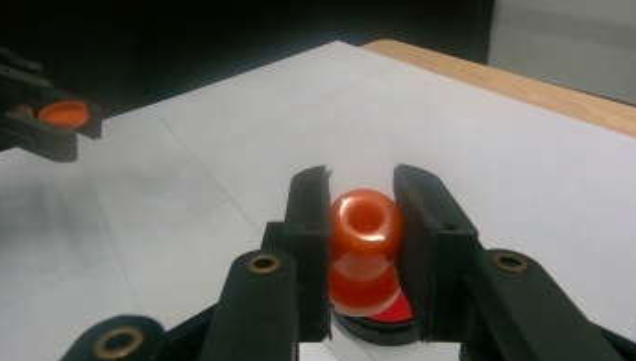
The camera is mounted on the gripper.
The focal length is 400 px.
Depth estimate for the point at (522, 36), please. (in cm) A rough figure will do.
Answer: Depth: 158 cm.
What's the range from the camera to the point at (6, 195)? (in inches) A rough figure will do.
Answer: The camera is 15 in from the point at (6, 195).
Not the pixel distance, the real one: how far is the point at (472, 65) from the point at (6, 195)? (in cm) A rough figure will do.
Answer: About 55 cm apart.
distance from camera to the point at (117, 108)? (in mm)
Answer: Roughly 561 mm from the viewpoint.
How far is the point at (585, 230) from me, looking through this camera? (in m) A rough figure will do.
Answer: The depth is 0.26 m.
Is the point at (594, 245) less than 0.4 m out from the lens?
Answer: yes
